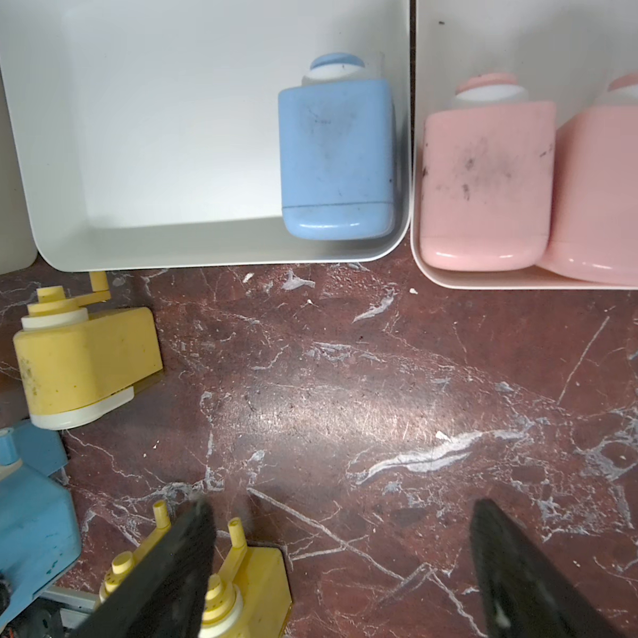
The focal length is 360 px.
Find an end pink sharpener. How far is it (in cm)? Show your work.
Position in the image: (488, 142)
Edges: (423, 168), (552, 176)
Span in pixels = sqrt((552 - 423)^2 + (176 - 168)^2) = 129 px
Physical span: about 5.2 cm
Distance = focal length * physical span / span in pixels = 360 * 5.2 / 129 = 14.5 cm
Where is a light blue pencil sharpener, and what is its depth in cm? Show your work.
Position in the image: (336, 114)
Edges: (280, 148), (393, 145)
Span in pixels = sqrt((393 - 280)^2 + (148 - 145)^2) = 113 px
Physical span: about 5.2 cm
Distance = focal length * physical span / span in pixels = 360 * 5.2 / 113 = 16.6 cm
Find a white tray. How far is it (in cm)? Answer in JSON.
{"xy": [144, 85], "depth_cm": 25.9}
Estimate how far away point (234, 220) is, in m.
0.26
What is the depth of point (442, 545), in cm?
27.6
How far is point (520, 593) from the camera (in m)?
0.07
